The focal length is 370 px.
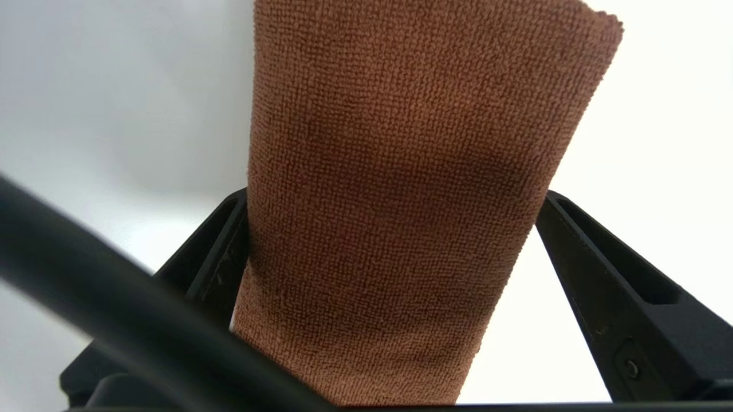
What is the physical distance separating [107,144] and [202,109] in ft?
0.135

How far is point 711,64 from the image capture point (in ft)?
0.391

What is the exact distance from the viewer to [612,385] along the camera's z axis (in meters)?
0.084

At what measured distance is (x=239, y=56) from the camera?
124mm

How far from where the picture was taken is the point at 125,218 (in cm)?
15.1

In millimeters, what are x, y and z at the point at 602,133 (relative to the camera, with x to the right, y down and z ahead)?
(84, -27, 129)

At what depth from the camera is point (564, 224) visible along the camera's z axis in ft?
0.333

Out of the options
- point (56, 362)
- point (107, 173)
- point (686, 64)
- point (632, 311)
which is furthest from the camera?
point (56, 362)

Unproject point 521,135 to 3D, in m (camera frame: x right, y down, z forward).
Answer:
(0.036, -0.017, 0.085)

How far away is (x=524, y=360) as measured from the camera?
17.4 centimetres

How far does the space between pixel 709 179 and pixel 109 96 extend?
0.221 meters

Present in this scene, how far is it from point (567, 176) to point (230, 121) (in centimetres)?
12.6

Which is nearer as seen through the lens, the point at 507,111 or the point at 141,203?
the point at 507,111

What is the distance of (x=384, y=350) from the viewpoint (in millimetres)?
109

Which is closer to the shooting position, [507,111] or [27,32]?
[507,111]

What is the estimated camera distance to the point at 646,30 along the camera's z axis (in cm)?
11.6

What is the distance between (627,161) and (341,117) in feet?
0.368

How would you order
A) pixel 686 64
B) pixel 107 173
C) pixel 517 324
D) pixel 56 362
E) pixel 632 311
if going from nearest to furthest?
pixel 632 311 → pixel 686 64 → pixel 107 173 → pixel 517 324 → pixel 56 362

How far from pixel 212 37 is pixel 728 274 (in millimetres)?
219

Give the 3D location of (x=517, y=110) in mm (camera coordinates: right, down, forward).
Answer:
(34, -22, 83)

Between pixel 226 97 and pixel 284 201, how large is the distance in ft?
0.192

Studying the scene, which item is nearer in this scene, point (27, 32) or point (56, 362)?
point (27, 32)

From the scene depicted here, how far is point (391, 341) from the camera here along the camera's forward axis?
108mm
